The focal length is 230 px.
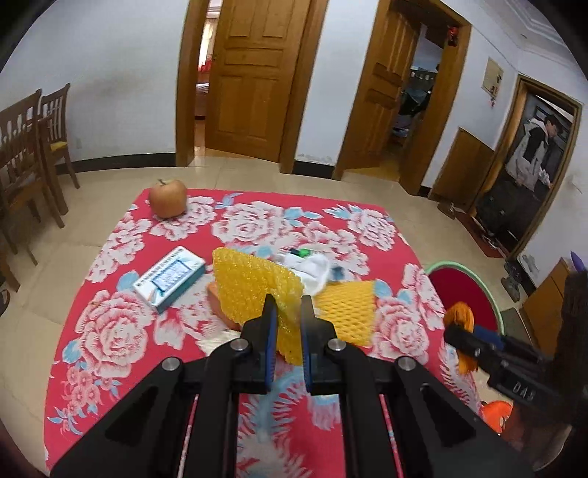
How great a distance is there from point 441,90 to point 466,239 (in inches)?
56.57

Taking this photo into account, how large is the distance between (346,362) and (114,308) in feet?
0.904

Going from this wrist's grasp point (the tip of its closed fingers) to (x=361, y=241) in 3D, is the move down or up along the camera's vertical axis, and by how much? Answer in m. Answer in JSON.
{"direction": "up", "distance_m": 0.038}

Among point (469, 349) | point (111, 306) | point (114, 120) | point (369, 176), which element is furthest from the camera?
point (369, 176)

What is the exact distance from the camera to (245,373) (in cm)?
6.5

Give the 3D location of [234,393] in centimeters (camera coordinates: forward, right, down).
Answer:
(5.6, -1.7, 4.6)

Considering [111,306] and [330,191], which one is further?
[330,191]

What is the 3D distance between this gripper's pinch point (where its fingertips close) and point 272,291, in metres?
0.015

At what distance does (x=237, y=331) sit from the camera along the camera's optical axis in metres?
0.217

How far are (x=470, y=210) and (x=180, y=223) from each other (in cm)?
304.3

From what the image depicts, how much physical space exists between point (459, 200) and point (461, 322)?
2802 mm

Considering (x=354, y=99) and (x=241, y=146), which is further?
(x=241, y=146)

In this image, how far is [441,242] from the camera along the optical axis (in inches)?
59.80

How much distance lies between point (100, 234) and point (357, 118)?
1972 millimetres

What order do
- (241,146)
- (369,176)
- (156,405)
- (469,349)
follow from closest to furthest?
(156,405) < (469,349) < (241,146) < (369,176)

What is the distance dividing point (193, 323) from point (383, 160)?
3.070 meters

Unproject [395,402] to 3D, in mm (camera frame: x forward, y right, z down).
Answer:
(54, 34, 51)

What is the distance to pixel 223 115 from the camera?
5.827 ft

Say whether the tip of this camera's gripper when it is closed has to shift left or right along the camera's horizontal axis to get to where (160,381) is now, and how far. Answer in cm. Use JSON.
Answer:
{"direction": "left", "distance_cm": 4.1}

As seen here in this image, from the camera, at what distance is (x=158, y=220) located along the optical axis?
0.338 metres

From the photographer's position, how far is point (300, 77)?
1.302 meters

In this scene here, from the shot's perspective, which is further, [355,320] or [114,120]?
[114,120]

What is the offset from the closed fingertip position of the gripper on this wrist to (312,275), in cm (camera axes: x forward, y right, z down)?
(10.8, 2.2, 0.0)

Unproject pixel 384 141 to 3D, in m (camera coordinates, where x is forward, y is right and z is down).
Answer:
(2.260, 1.070, -1.172)

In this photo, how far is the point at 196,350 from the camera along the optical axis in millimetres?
201

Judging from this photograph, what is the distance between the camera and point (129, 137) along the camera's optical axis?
1.376 meters

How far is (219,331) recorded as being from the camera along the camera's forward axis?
0.225 m
